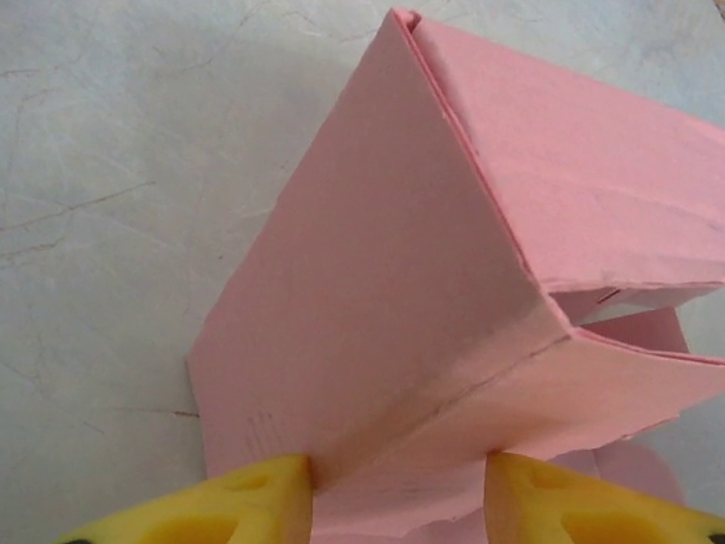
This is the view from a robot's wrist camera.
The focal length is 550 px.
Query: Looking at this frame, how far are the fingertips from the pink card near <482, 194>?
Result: About 5.7 cm from the pink card near <482, 194>.
